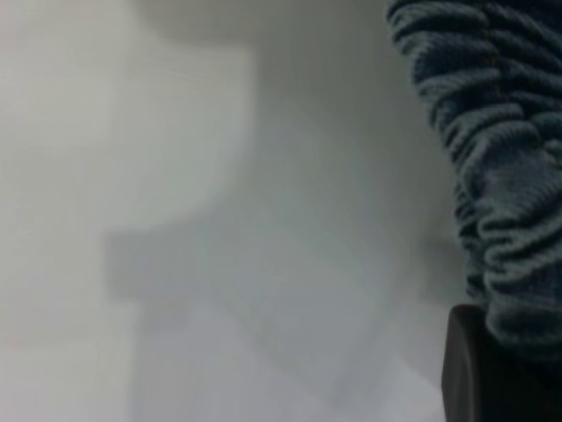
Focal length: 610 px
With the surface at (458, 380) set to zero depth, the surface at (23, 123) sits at 6.9 centimeters.
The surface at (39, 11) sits 17.5 centimeters from the camera.
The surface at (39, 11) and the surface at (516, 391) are 15.5 centimeters apart.
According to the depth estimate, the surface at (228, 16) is 17.6 centimeters from the camera.
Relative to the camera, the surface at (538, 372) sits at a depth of 10.4 centimeters.
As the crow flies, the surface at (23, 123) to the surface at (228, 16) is 6.8 centimeters.
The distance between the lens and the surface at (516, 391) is 9.3 centimeters.
